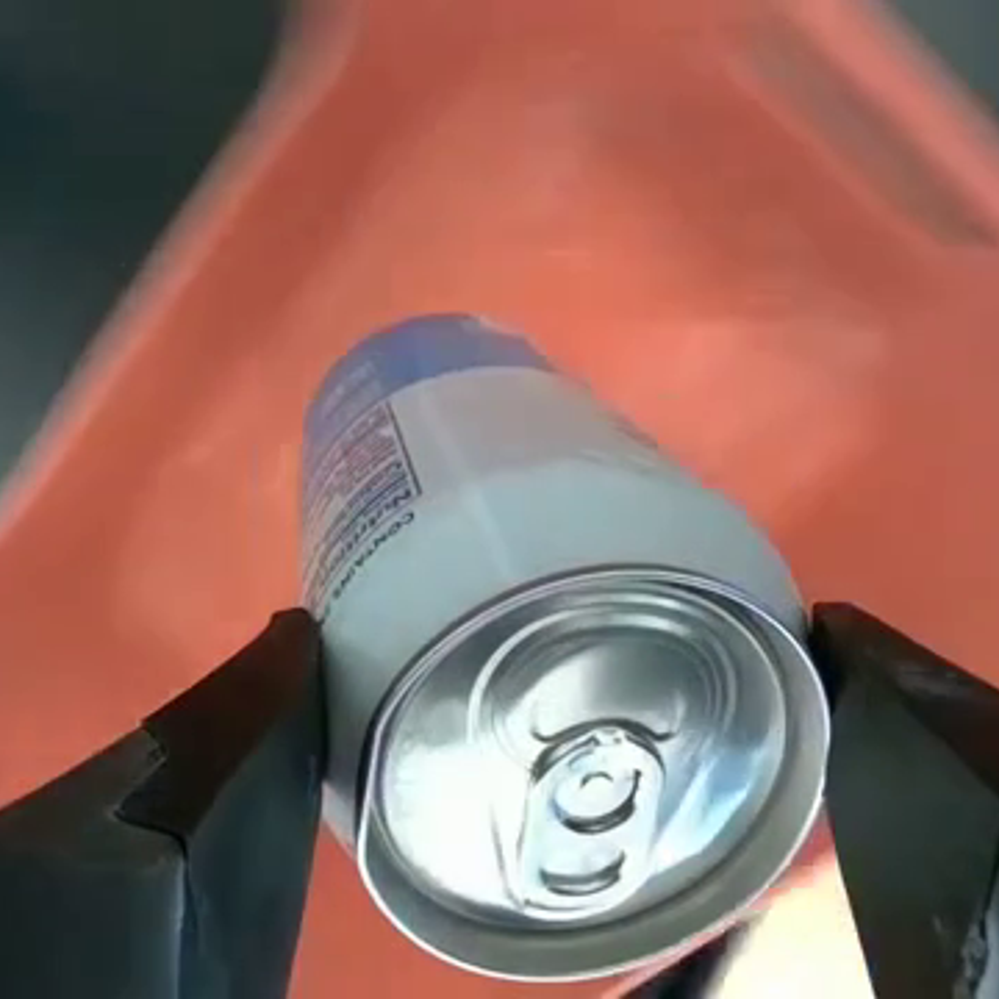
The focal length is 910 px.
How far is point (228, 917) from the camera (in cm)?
7.1
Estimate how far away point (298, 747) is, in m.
0.087
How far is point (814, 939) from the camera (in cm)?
30.7
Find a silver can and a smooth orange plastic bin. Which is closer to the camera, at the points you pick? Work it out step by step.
Silver can: pixel (581, 720), depth ≈ 9.5 cm
Smooth orange plastic bin: pixel (692, 181), depth ≈ 24.5 cm
Depths: 9.5 < 24.5
Closer to the camera: silver can
